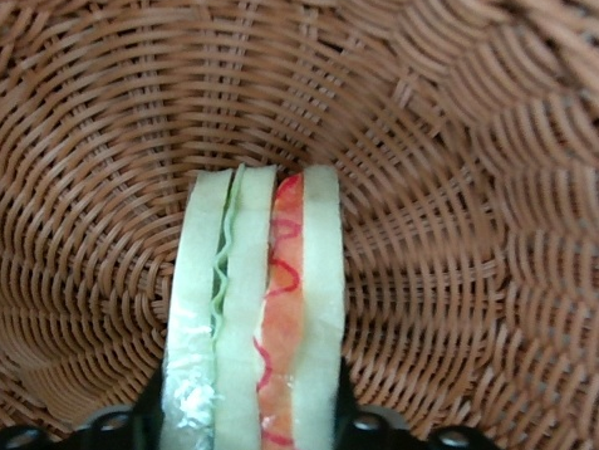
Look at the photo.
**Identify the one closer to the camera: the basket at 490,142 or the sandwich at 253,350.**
sandwich

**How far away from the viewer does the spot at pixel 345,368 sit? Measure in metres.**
0.145

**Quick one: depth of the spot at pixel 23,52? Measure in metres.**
0.164

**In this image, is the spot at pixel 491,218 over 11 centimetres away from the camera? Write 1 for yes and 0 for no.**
1

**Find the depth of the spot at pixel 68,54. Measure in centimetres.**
16.4

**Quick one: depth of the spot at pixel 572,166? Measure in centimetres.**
13.3

